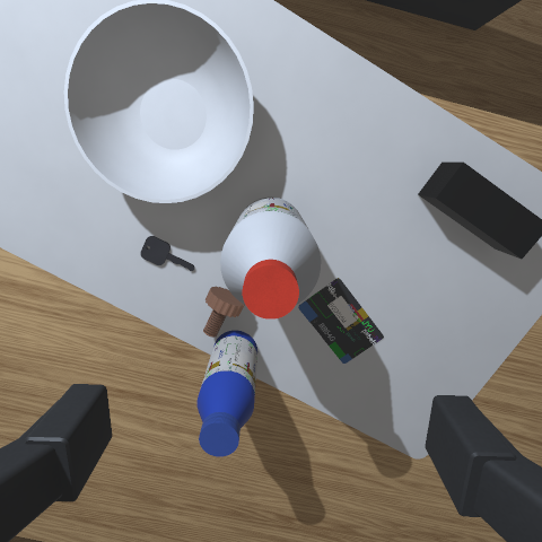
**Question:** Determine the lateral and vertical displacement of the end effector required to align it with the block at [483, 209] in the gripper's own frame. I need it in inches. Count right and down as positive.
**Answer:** (7.3, -0.7)

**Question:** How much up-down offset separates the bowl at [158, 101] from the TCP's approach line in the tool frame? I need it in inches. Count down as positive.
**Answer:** -4.3

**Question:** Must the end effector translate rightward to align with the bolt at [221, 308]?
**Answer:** Nope.

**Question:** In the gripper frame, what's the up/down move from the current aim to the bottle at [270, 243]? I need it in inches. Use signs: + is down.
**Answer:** -0.5

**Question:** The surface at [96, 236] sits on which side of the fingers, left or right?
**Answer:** left

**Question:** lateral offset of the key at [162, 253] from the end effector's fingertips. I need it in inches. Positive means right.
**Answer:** -4.4

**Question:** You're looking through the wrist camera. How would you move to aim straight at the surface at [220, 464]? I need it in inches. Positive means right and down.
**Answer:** (-2.4, 11.6)

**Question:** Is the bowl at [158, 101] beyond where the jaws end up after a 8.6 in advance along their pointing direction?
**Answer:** Yep.

